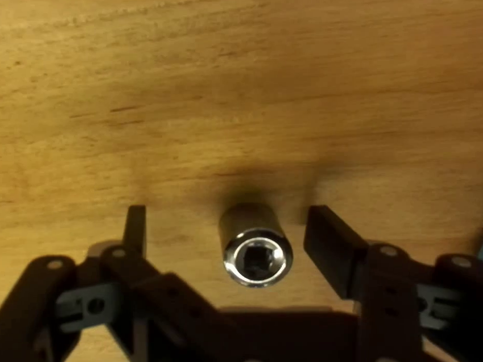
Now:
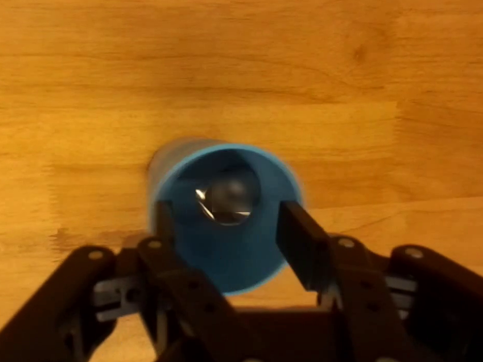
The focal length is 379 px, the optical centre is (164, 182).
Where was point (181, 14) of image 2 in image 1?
out of view
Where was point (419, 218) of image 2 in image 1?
out of view
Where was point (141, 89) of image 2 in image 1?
[477, 131]
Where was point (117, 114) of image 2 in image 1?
[431, 170]
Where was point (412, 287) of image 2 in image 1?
on the gripper
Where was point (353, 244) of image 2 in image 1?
on the gripper
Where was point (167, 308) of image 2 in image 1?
on the gripper
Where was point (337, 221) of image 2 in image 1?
out of view
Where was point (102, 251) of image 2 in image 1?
on the gripper
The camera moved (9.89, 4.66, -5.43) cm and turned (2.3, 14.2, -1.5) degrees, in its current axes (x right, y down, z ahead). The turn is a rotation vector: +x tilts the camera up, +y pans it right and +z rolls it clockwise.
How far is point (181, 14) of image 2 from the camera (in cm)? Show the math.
Same point in image 1: out of view, so can't triangulate
Estimated depth ≈ 22.5 cm
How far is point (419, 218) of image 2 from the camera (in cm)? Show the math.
Same point in image 1: out of view, so can't triangulate
Estimated depth ≈ 29.4 cm
